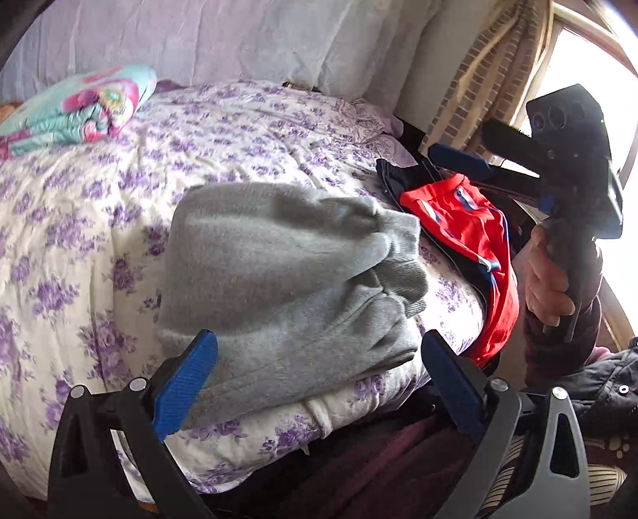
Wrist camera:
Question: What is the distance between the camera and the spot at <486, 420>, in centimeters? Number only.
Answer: 5.0

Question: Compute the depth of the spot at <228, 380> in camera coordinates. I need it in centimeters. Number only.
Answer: 13.8

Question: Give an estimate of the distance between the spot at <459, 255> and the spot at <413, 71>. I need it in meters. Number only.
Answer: 1.014

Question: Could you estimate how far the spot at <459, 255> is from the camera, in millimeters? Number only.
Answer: 435

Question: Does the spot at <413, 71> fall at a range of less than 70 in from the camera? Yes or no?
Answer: yes

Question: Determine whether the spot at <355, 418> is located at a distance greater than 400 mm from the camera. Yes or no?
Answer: no

